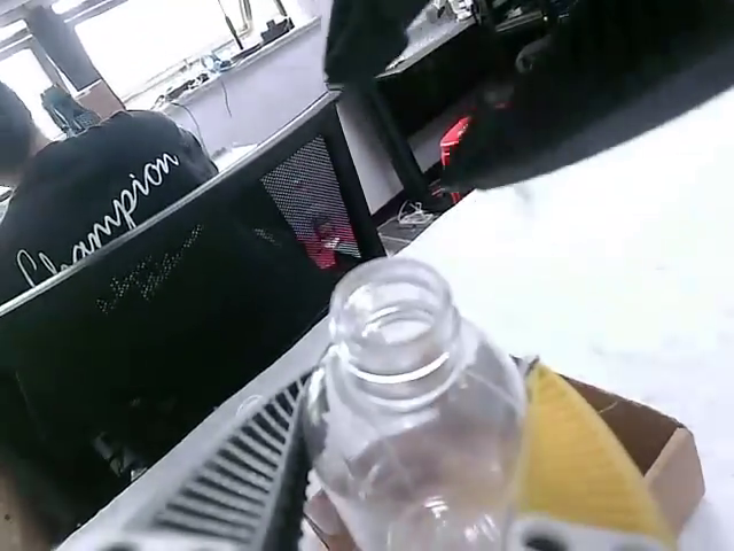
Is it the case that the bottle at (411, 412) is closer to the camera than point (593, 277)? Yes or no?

Yes

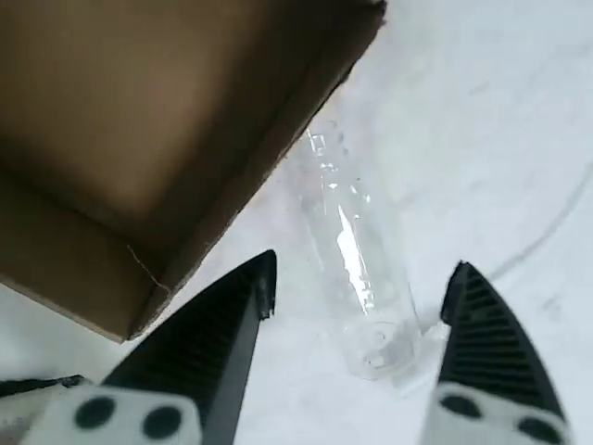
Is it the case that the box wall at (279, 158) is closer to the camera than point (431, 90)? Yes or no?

Yes

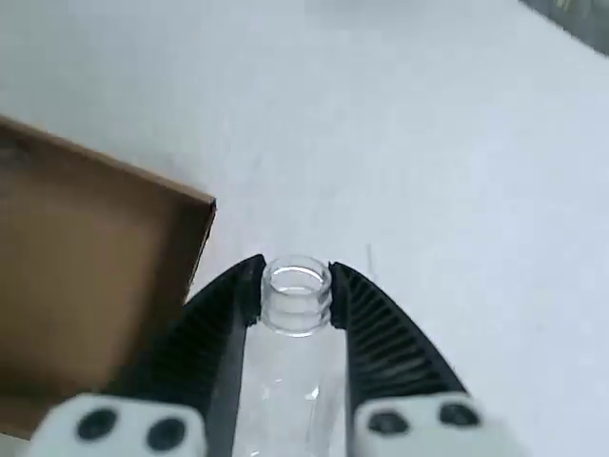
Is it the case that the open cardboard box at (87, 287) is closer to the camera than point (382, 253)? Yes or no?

Yes

